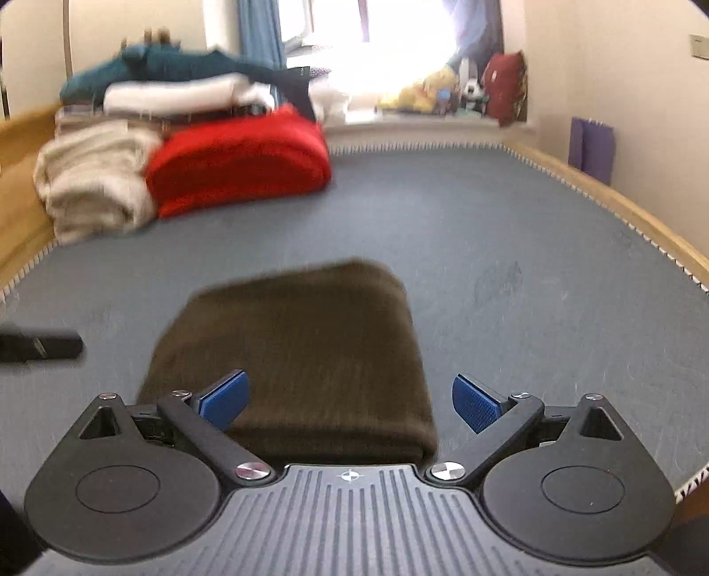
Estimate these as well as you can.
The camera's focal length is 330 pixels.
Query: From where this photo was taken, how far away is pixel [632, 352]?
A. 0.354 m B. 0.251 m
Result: A
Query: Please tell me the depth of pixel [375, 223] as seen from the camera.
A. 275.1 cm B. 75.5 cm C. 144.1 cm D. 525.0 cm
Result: B
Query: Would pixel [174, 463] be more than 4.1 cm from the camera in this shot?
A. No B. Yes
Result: B
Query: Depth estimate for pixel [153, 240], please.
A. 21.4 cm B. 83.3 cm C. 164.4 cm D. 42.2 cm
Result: B
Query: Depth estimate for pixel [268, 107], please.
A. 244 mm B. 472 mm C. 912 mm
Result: C
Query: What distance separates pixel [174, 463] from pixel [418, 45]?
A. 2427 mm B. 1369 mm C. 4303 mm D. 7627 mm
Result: A
